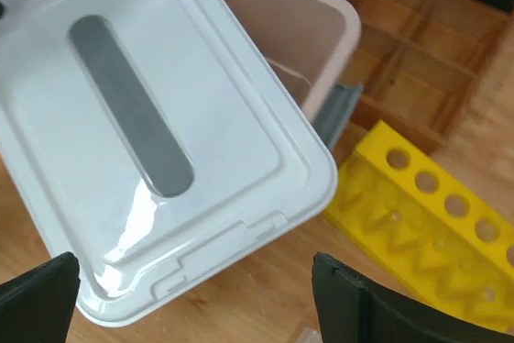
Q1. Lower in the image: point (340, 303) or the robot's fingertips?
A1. In the image, point (340, 303) appears lower than the robot's fingertips.

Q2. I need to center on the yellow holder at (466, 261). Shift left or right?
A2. The answer is right.

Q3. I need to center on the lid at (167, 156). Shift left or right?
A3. The answer is left.

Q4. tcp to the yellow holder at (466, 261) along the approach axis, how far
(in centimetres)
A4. Close to 10.9 centimetres.

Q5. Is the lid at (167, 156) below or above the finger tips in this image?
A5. In the image, the lid at (167, 156) is above the finger tips.

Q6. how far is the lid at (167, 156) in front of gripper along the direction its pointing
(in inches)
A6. The lid at (167, 156): 5.5 inches.

